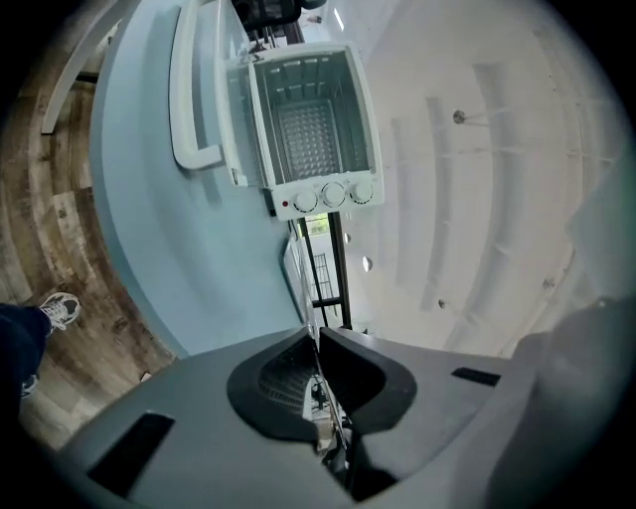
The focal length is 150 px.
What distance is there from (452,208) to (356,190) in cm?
353.5

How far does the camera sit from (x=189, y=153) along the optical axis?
8.8 centimetres

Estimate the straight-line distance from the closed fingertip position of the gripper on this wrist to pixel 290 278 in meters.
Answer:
0.310

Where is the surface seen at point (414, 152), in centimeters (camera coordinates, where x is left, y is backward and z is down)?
(-239.0, -285.1, -248.3)

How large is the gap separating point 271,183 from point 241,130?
12.6 cm

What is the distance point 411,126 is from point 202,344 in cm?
464.1

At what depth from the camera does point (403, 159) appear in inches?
127.68

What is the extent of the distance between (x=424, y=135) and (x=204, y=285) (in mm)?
4324

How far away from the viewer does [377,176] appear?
0.989 feet

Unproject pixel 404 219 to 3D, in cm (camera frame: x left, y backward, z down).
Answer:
(-254.6, -390.3, -102.7)

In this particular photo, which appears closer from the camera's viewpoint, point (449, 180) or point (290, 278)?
point (290, 278)

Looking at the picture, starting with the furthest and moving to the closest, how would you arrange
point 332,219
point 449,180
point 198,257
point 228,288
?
point 449,180 → point 332,219 → point 228,288 → point 198,257

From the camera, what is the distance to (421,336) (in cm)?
329.3

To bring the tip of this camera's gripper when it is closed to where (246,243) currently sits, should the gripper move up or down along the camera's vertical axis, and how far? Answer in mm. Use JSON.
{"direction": "up", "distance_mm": 72}

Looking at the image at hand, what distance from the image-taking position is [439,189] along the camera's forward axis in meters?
2.587

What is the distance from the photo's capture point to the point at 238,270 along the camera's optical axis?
7.25 inches

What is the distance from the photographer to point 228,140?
0.310 ft

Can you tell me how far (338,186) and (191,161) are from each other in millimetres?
272

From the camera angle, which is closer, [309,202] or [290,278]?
[309,202]

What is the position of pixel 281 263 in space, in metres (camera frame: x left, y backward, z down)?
(0.092, -0.398, 0.024)

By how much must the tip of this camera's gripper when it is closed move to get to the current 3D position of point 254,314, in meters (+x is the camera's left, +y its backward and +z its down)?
(0.098, -0.095, 0.035)

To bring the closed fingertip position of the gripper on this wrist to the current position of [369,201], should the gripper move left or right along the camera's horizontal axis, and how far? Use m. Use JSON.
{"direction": "right", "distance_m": 0.113}

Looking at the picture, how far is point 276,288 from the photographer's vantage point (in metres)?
0.325

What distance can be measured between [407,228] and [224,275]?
4677 mm

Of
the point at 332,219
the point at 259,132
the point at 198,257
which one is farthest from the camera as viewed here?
the point at 332,219

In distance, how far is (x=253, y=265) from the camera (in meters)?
0.235

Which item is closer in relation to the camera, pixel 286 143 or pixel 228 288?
pixel 228 288
